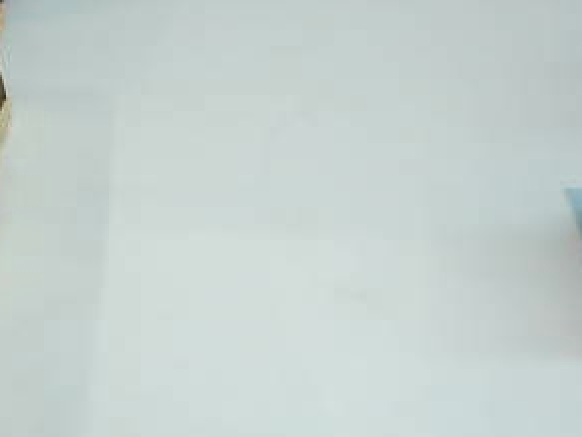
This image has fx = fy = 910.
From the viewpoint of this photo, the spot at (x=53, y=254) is 30.7 cm away.
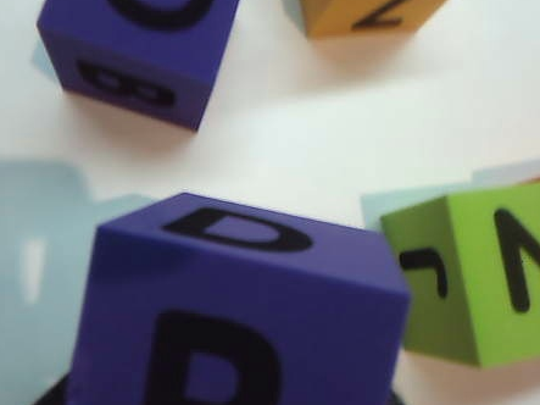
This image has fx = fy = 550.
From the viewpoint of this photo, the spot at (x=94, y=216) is 19.4 cm away.
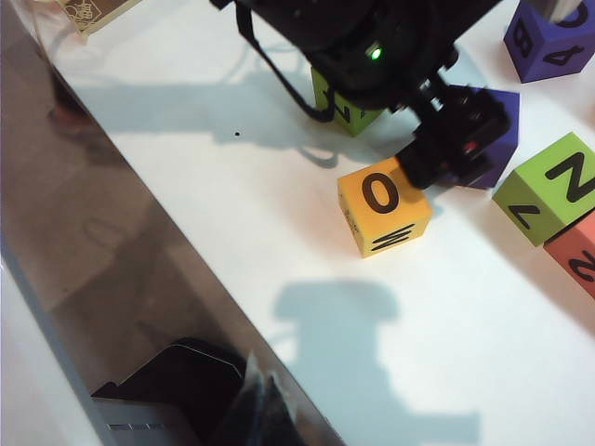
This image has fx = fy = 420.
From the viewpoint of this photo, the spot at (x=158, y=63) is 41.3 cm away.
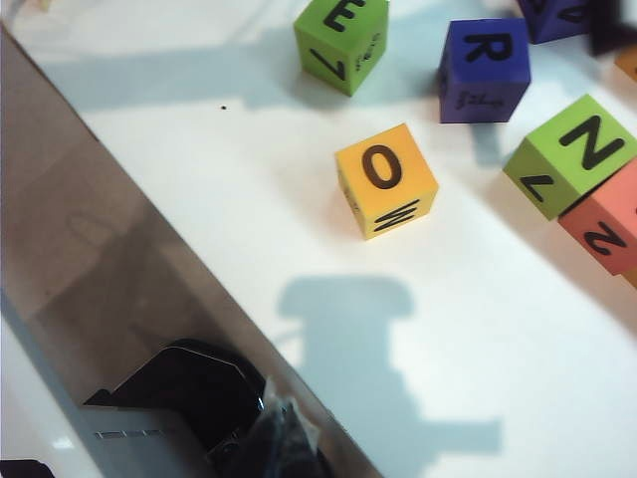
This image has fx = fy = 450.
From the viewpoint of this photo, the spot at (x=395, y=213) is 29.2 cm away.
